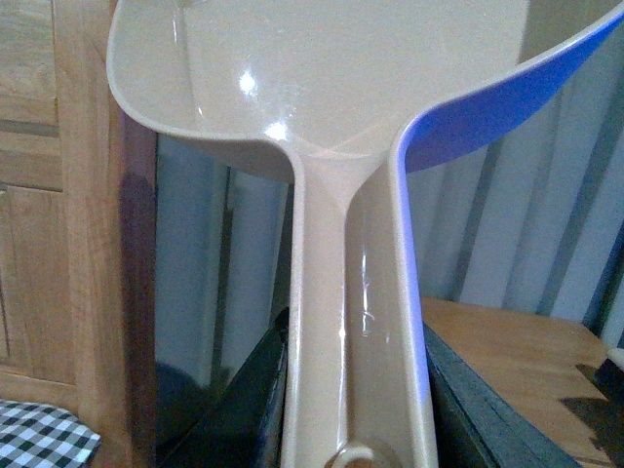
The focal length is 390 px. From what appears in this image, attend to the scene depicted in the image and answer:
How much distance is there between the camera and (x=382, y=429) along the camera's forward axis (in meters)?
0.075

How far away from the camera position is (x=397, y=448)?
2.78 inches

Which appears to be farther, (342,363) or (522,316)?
(522,316)

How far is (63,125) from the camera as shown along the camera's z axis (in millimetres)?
349

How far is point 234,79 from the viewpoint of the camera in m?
0.210

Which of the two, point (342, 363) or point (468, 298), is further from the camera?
point (468, 298)

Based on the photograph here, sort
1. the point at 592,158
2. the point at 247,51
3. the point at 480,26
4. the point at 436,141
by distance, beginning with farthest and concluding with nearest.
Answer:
1. the point at 592,158
2. the point at 247,51
3. the point at 480,26
4. the point at 436,141

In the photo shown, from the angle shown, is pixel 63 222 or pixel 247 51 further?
pixel 63 222

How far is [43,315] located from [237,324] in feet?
1.546

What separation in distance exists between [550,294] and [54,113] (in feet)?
3.027

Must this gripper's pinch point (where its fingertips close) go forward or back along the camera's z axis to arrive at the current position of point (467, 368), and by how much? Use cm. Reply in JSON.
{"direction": "back", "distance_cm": 2.7}

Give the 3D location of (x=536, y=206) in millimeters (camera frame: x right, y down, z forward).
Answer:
(455, -67, 779)

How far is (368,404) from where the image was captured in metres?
0.081

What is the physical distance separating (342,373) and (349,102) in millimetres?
139

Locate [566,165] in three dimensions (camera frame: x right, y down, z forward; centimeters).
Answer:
(49.9, -14.5, 75.3)

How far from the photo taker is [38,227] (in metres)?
0.380

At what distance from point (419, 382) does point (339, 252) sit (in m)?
0.041

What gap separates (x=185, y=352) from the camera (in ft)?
2.917

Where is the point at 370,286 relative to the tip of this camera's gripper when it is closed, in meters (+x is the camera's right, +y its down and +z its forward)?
(0.005, -0.011, -0.012)

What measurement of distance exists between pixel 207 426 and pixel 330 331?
0.035 m

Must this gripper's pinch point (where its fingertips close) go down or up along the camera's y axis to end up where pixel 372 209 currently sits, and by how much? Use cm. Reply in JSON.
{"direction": "up", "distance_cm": 2.9}

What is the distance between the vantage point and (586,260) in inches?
31.65

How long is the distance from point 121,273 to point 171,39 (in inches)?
9.75

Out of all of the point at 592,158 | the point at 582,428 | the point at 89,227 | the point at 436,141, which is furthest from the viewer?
the point at 592,158

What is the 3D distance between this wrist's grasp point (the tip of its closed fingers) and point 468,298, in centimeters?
81.8

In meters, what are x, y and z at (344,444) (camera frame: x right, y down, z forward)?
(0.007, 0.043, 0.081)

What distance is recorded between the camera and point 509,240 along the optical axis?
799mm
